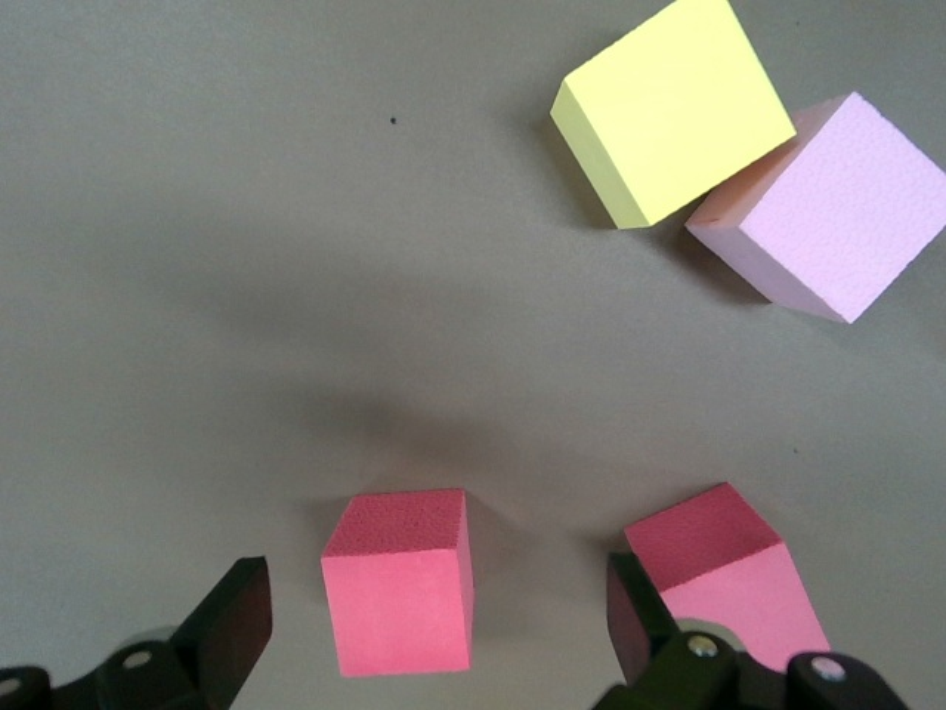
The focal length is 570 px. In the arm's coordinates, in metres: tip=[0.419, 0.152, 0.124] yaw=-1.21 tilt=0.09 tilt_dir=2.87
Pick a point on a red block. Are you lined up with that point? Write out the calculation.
Red block: at (399, 598)
Going straight down, the gripper lands at: (466, 426)
Error right in the picture ≈ -0.026 m
Error up in the picture ≈ -0.060 m
Picture right, in the arm's axes = (cos(yaw), sin(yaw)) = (cos(-1.21), sin(-1.21)) = (0.353, -0.936)
Picture up, in the arm's axes = (-sin(yaw), cos(yaw)) = (0.936, 0.353)
Move = error right × picture right + error up × picture up = -0.026 × (0.353, -0.936) + (-0.060) × (0.936, 0.353) = (-0.065, 0.003) m
Target = tip + move = (0.419, 0.152) + (-0.065, 0.003) = (0.354, 0.155) m
Distance to move = √((-0.065)² + 0.003²) = 0.065 m
Lined up (within 0.02 m)? 0.065 ≥ 0.02, so no
